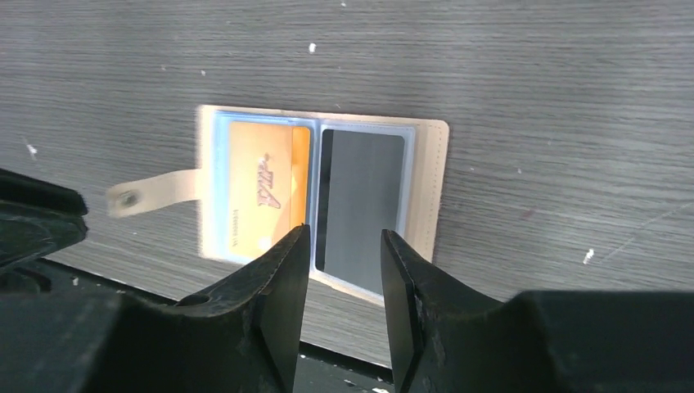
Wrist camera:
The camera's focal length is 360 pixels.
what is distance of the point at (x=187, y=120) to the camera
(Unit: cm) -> I'd estimate 24.5 cm.
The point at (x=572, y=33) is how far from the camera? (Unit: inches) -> 6.5 in, roughly.
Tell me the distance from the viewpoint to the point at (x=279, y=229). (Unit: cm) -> Around 23.1 cm.
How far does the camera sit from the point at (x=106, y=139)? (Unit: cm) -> Estimated at 27.4 cm.
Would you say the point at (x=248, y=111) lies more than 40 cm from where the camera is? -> no
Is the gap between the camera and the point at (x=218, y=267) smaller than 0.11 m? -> no
